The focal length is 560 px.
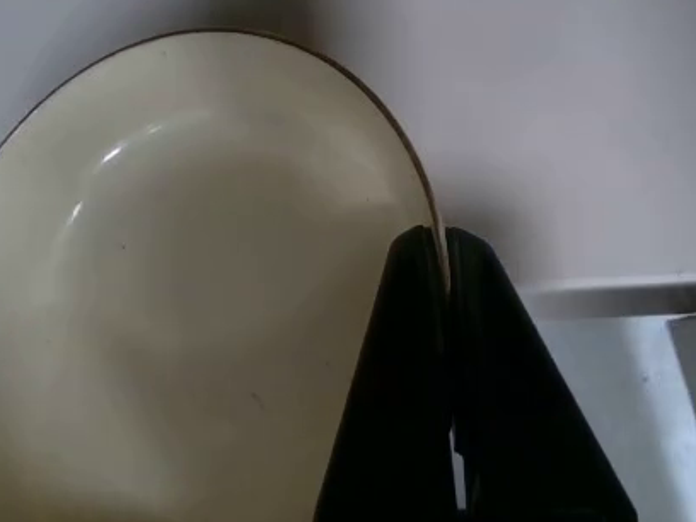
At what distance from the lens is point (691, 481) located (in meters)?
0.507

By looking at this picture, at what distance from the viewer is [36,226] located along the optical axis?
18.6cm

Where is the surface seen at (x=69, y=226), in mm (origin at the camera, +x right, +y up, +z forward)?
(-88, 11, 187)

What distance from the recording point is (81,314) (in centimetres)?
18.3

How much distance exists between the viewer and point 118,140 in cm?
18.5

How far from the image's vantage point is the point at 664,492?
1.677 feet

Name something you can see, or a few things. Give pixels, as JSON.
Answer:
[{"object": "small bowl", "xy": [171, 297]}]

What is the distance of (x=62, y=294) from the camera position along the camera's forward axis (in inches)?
7.29

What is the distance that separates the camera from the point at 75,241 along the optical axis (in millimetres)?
187

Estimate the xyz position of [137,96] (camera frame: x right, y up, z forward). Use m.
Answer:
(-0.064, 0.051, 0.178)

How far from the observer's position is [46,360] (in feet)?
0.588
